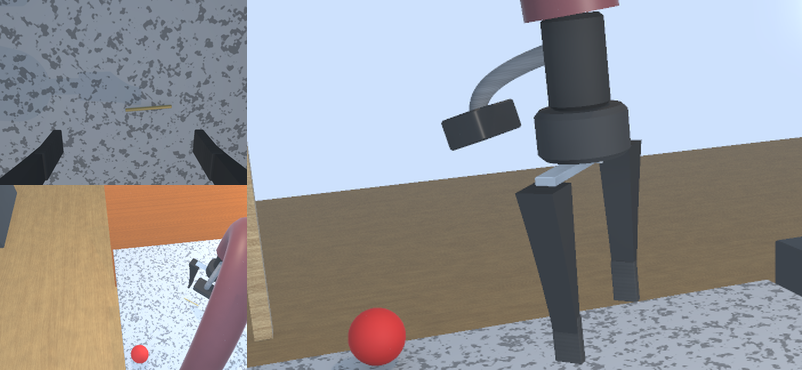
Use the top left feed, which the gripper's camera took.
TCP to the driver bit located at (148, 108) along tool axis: 96mm
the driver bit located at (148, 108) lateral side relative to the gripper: Right
